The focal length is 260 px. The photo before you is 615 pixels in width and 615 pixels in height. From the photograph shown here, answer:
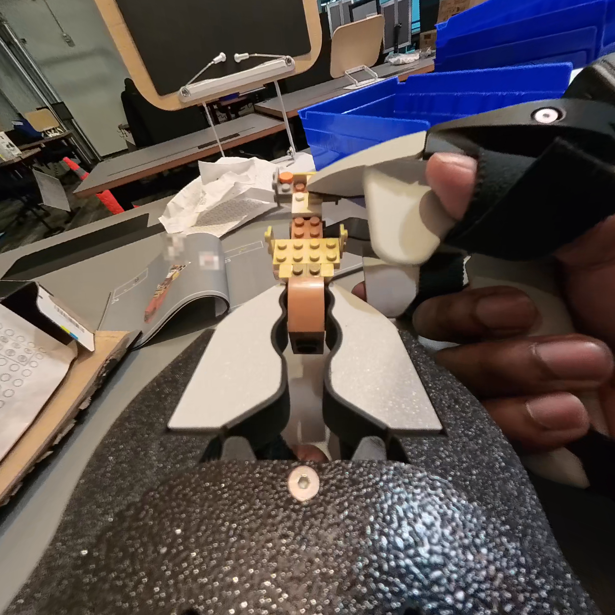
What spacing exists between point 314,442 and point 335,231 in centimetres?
13.4

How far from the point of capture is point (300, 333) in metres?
0.113

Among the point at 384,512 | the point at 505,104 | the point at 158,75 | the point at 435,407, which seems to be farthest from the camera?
the point at 158,75

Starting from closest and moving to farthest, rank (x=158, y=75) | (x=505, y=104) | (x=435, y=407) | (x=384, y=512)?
(x=384, y=512), (x=435, y=407), (x=505, y=104), (x=158, y=75)

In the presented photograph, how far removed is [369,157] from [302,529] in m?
0.126

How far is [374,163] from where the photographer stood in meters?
0.109

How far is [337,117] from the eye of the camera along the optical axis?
351 mm

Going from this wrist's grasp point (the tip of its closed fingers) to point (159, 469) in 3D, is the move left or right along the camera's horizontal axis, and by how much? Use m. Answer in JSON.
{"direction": "left", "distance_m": 0.031}

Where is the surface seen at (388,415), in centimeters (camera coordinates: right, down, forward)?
(2.1, 2.7, 6.5)

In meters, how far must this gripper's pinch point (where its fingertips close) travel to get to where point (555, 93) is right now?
0.408

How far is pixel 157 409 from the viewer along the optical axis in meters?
0.066

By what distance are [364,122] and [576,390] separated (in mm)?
340

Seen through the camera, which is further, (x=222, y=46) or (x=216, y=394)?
(x=222, y=46)

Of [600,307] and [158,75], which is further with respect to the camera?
[158,75]

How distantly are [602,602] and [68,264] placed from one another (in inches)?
25.09

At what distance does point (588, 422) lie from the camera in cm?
7.9

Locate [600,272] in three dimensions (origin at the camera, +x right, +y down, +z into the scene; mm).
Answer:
(96, -12, 85)

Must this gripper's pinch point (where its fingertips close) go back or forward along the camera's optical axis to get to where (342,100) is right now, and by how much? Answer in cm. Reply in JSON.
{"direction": "forward", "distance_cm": 30.7}

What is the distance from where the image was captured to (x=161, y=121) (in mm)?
2165

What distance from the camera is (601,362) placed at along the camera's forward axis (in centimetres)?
7.7

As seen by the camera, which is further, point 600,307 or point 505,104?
point 505,104

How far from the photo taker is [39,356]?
0.746 feet

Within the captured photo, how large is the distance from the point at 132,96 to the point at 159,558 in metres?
3.303

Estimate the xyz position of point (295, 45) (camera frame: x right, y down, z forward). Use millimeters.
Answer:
(-22, -469, 462)

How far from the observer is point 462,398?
0.070 meters

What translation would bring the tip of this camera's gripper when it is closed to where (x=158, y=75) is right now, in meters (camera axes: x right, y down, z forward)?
(-0.254, -0.385, 0.298)

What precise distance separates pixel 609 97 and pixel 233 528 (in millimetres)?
219
